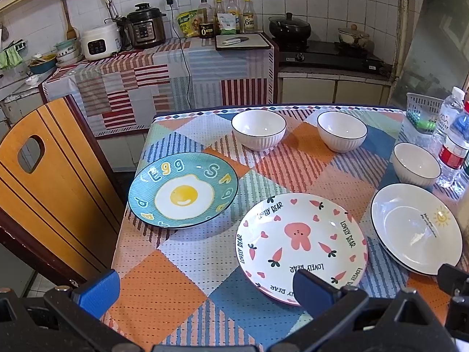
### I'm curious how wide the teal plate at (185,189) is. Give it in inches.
about 7.8 inches

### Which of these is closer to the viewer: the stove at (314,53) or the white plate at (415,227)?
the white plate

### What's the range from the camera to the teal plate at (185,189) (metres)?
about 0.503 metres

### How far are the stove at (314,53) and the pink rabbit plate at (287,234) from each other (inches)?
about 51.3 inches

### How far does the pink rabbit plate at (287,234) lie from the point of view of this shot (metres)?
about 0.408 metres

